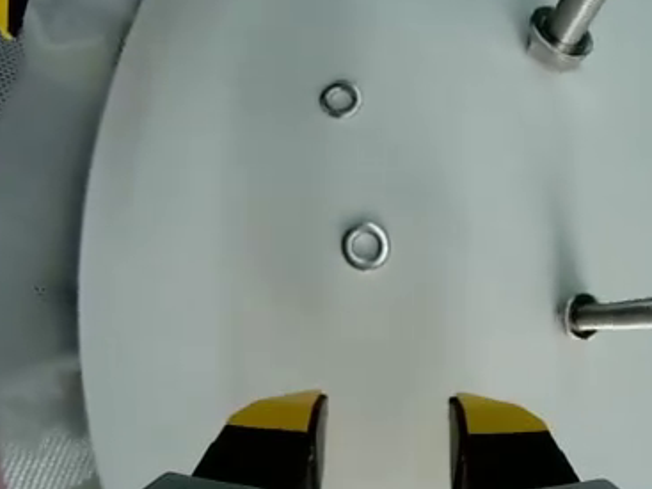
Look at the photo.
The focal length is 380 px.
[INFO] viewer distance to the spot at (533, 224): 0.143 m
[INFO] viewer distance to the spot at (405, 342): 0.142 m
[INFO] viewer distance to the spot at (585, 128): 0.147 m
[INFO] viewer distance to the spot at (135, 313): 0.162 m
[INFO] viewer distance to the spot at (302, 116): 0.167 m
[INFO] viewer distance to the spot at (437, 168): 0.153 m
